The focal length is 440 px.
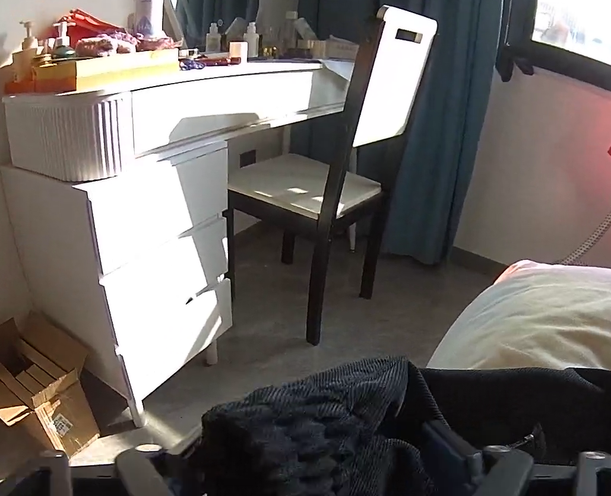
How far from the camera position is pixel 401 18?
0.96 m

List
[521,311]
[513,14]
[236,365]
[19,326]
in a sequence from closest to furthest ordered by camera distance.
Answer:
[521,311], [19,326], [236,365], [513,14]

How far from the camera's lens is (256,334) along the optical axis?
1377mm

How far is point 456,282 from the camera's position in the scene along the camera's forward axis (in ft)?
5.69

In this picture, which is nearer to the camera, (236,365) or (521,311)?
(521,311)

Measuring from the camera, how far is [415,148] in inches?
64.83

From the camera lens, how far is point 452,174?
5.325 feet

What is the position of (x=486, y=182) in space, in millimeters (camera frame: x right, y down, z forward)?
(708, -279, 1658)

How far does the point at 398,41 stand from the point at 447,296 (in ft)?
3.29

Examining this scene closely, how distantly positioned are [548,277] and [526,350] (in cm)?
16.6

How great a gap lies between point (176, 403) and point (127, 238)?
20.64 inches

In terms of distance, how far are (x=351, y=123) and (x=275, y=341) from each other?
70.0 centimetres

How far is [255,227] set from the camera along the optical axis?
6.406 feet

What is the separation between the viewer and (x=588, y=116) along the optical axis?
135.5cm

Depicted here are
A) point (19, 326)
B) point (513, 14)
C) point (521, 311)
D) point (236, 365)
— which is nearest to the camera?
point (521, 311)

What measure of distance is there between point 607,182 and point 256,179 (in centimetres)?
127.8

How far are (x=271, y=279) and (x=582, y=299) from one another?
1.32 metres

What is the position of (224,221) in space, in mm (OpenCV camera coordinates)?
(-195, -68, 1069)

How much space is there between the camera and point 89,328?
91.3 cm

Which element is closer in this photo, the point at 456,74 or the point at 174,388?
the point at 174,388

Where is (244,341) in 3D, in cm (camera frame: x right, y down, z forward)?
(-18.9, 28.7, 135.0)

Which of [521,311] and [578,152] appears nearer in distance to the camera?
[521,311]

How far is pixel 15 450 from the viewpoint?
0.90m
